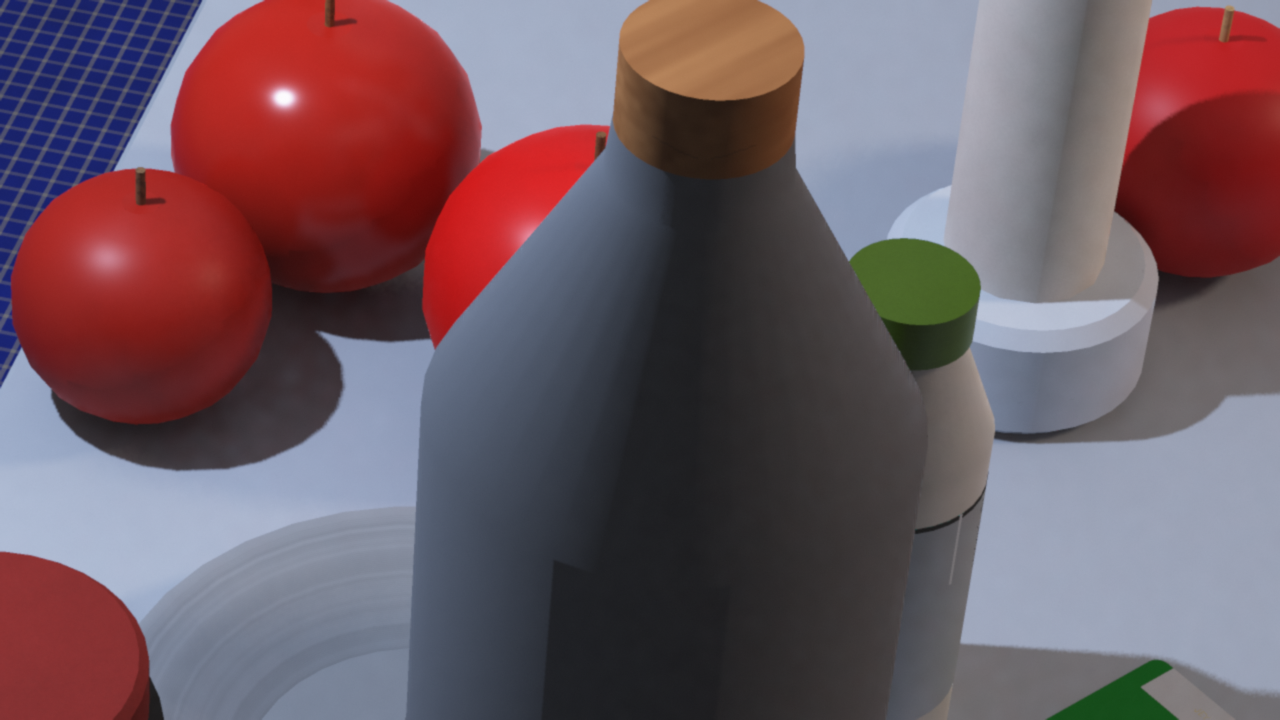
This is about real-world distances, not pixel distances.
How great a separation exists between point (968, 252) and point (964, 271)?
14.6 cm

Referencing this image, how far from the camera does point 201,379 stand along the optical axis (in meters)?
1.03

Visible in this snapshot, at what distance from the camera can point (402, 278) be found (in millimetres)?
1109

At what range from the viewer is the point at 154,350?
3.348 ft

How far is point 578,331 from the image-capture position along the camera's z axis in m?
0.69

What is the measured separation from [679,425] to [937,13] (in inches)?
21.81

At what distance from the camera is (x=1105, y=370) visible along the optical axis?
1.07m

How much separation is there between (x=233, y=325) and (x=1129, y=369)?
23.2 centimetres

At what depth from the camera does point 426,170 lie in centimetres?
106.3

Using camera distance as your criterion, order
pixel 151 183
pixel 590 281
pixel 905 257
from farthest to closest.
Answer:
pixel 151 183, pixel 905 257, pixel 590 281

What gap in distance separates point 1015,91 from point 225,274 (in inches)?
7.86

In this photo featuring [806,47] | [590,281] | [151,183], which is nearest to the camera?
[590,281]

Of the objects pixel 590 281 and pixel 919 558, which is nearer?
pixel 590 281

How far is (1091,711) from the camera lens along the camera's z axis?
1.00 m

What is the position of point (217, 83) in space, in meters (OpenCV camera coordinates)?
(-0.108, -0.071, 1.064)

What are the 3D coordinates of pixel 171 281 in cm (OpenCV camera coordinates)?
(-11.5, -1.9, 101.9)

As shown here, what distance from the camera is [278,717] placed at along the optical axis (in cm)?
97.7

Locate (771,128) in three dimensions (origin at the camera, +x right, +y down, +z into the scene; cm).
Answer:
(2.1, -3.7, 66.8)

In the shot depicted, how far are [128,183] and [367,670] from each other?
14.1 cm

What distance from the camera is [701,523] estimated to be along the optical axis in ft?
2.25

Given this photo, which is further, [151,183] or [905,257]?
[151,183]

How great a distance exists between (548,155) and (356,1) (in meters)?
0.08
